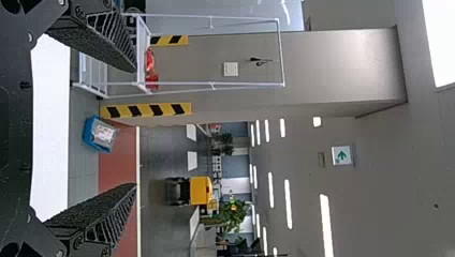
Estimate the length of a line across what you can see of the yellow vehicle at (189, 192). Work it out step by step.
True size: about 50.9 cm
Endpoints: (189, 178), (189, 203)
Size in the image = 203 - 178 = 25 px
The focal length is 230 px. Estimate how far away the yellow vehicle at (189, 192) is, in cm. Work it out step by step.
Distance from the camera = focal length * true size / size in the image = 230 * 50.9 / 25 = 468.3 cm
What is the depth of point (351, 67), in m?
2.04
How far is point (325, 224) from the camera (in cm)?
382.3
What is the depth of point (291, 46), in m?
2.08
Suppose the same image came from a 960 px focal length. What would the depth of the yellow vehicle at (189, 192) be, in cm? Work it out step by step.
Distance from the camera = focal length * true size / size in the image = 960 * 50.9 / 25 = 1954.6 cm
